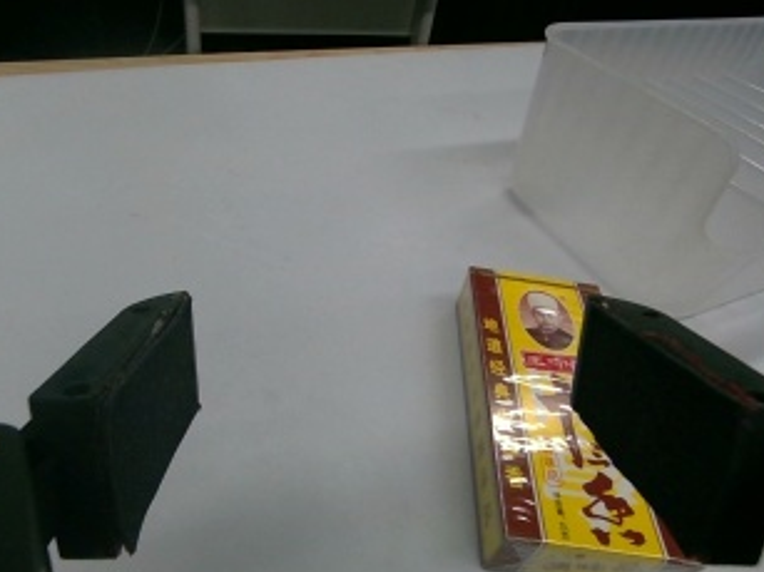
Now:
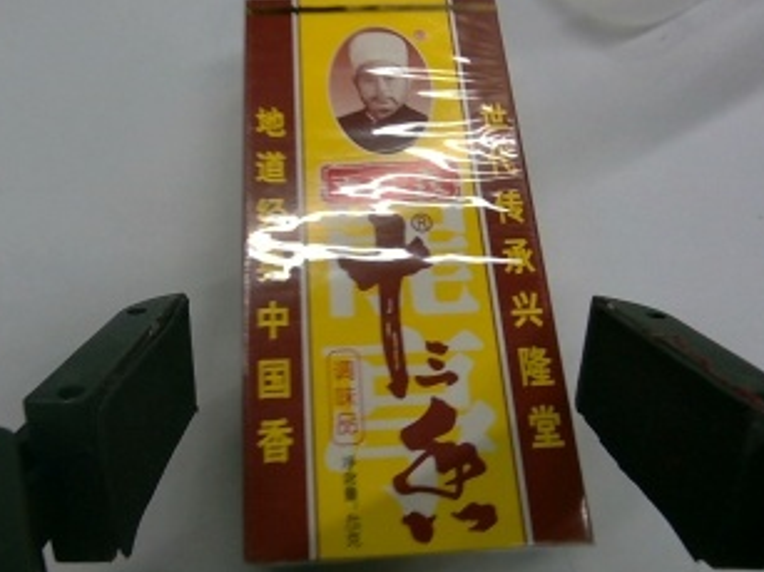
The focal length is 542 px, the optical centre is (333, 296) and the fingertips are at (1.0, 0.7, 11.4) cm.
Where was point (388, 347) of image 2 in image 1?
[569, 442]
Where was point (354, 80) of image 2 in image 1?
[531, 313]
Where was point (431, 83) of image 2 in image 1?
[572, 321]
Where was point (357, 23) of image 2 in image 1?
[530, 287]
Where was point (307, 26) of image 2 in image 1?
[504, 284]
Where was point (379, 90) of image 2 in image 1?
[545, 320]
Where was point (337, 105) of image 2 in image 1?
[524, 323]
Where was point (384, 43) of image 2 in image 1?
[545, 298]
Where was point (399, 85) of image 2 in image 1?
[555, 319]
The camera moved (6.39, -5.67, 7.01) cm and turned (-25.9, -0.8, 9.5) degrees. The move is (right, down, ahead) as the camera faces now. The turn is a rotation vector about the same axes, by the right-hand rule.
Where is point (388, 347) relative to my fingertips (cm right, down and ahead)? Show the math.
Match in image 1: (569, 442)
Lens distortion: small
Without the rotation = (569, 442) rotated by (25.9, 0.8, -9.5) degrees = (578, 151)
Parallax in y = 151 - 347 = -196 px
Pixels from centre = 151 - 296 = -145 px
Depth = (focal length * move down - pixels from centre * move ahead) / parallax = (542 * (-5.67) - (-145) * 7.01) / (-196) = (-3073.14 - (-1016.45)) / (-196) = -2056.69 / (-196) = 10.5 cm
Right of the camera = (x - centre x) * depth / focal length = (388 - 333) * 10.5 / 542 = 1.1 cm
Down from the camera = (y - centre y) * depth / focal length = (347 - 296) * 10.5 / 542 = 1.0 cm
Offset = (right, down, depth) - fingertips = (1.1, 1.0, 10.5) - (1.0, 0.7, 11.4) = (0.1, 0.3, -0.9) cm
Between the fingers? yes
